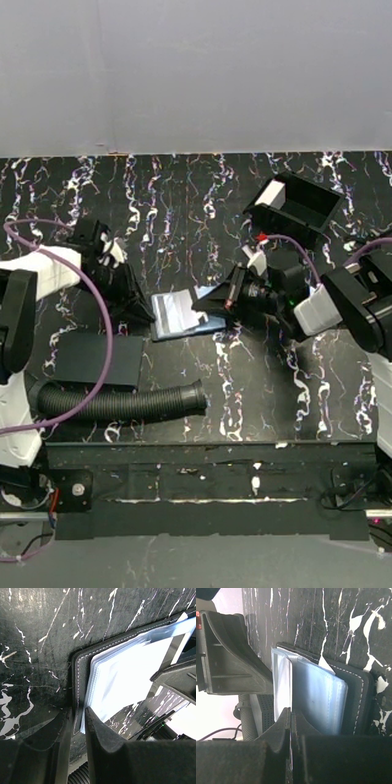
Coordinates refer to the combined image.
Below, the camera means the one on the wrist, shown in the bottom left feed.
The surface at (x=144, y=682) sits 7.0 inches from the camera.
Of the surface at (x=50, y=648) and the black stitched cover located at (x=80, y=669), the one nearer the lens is the surface at (x=50, y=648).
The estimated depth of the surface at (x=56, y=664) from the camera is 4.1 inches.
